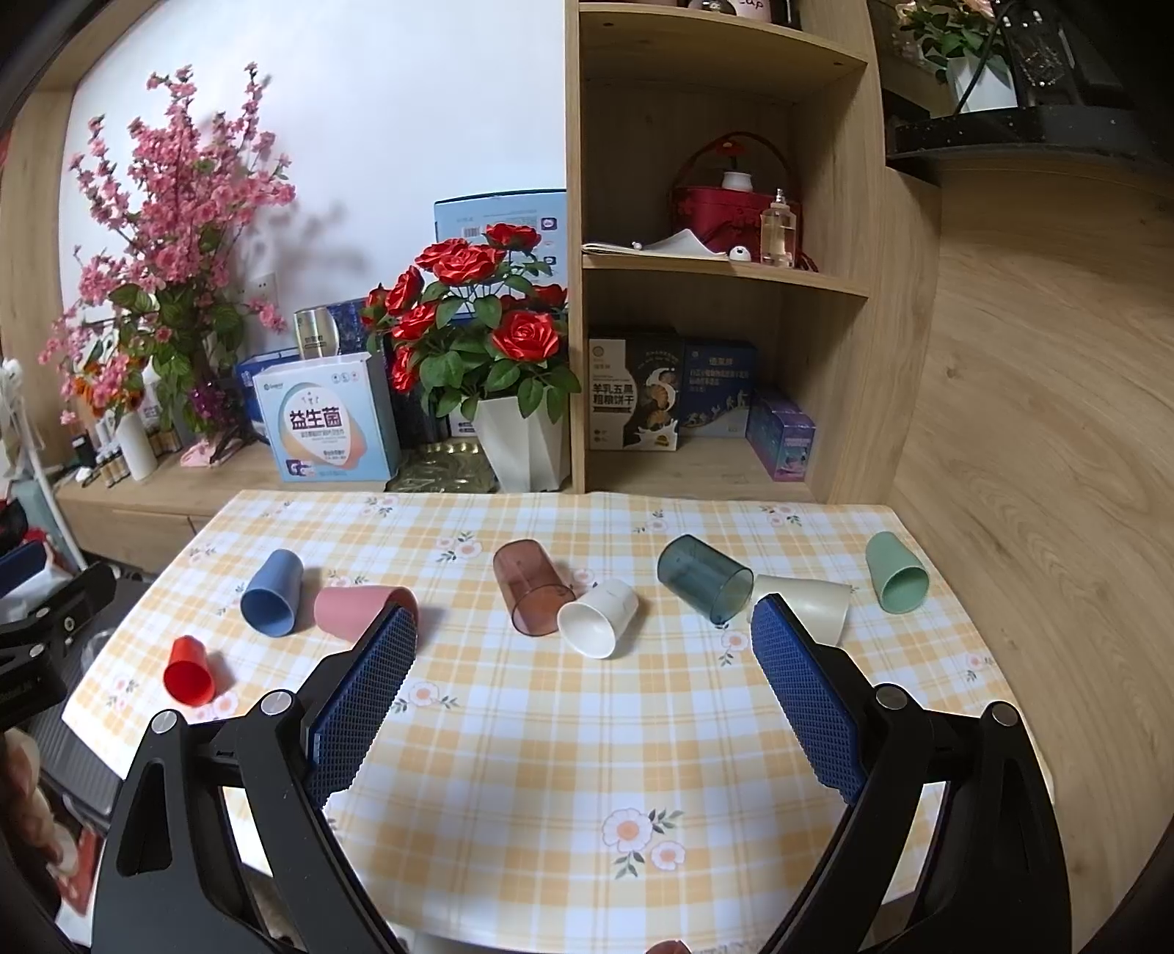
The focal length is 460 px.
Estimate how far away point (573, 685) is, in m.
0.405
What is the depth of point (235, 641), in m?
0.413
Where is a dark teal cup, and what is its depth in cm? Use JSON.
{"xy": [715, 584], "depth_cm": 43.8}
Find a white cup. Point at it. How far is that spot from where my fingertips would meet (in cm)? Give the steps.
Where the fingertips would meet: pixel (583, 613), depth ≈ 12.9 cm
White cup: pixel (601, 614), depth ≈ 40.6 cm
Ahead = object depth - fingertip depth = 40.6 - 12.9 = 27.7 cm
Right of the fingertips ≈ 1.8 cm
Down from the fingertips ≈ 8.0 cm
Straight-line distance = √(ahead² + right² + down²) = √(27.7² + 1.8² + 8.0²) = 28.9 cm
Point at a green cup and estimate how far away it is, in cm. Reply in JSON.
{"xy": [902, 577], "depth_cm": 46.8}
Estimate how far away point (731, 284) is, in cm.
82.1
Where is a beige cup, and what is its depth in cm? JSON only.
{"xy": [817, 601], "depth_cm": 40.5}
